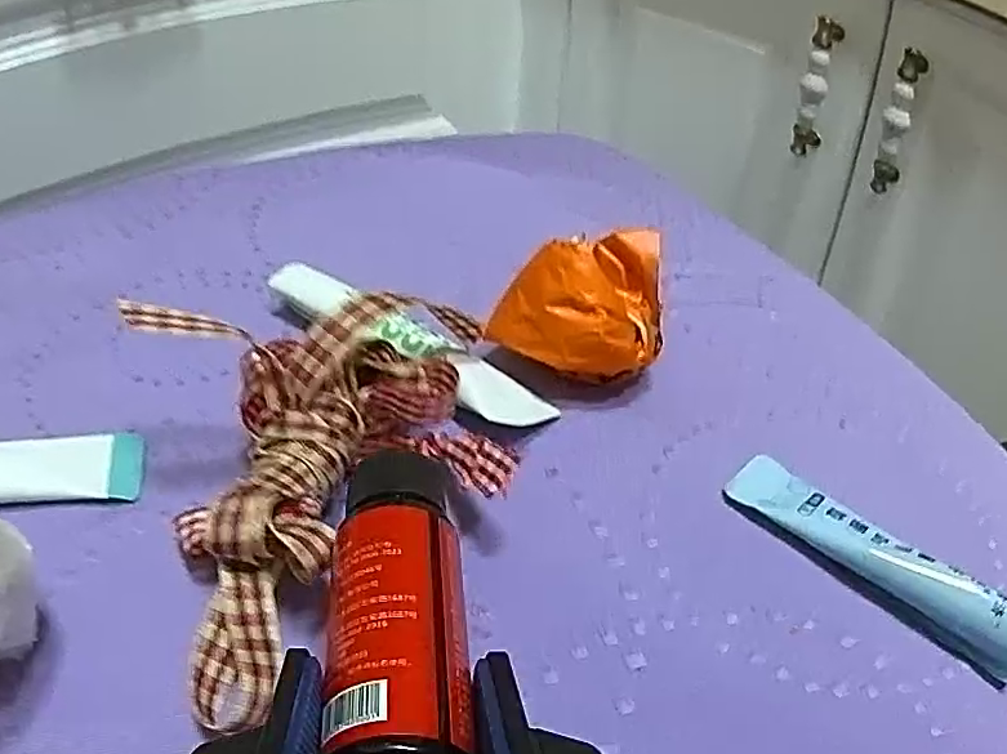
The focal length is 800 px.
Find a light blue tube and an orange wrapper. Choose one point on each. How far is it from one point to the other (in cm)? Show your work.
Light blue tube: pixel (966, 618), depth ≈ 14.5 cm
Orange wrapper: pixel (579, 309), depth ≈ 19.5 cm
Offset across the image ≈ 11.1 cm
Depth offset = 19.5 - 14.5 = 5.0 cm
Distance = √(offset across the image² + depth offset²) = √(11.1² + 5.0²) = 12.2 cm
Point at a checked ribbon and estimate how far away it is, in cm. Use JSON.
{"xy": [329, 397], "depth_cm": 17.8}
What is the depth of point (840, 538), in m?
0.165
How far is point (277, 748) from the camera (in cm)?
9.7
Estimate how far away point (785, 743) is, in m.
0.140
